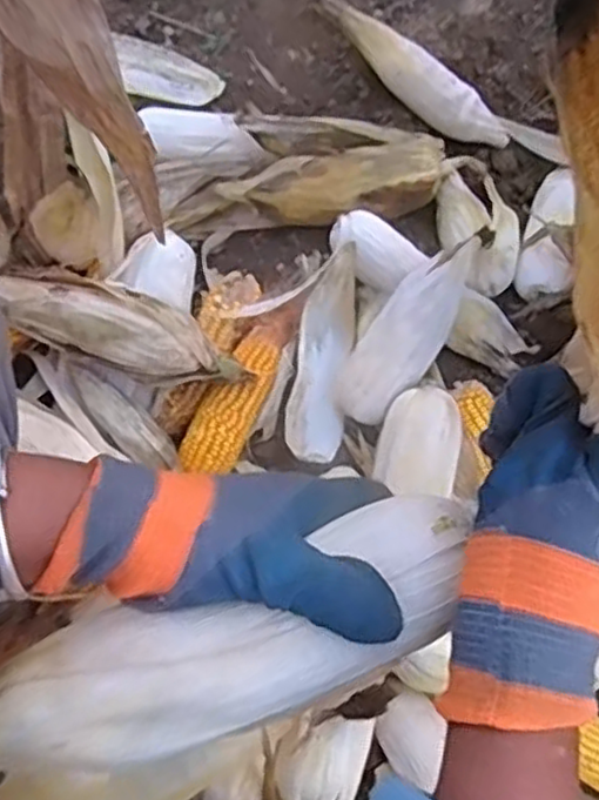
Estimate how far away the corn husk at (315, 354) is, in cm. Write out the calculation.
Opposite edges: (341, 245), (312, 463)
Actual span ≈ 20.5 cm
Span in pixels = sqrt((341 - 312)^2 + (463 - 245)^2) = 220 px
Focal length ≈ 800 px
Distance from the camera = focal length * actual span / span in pixels = 800 * 20.5 / 220 = 74.5 cm
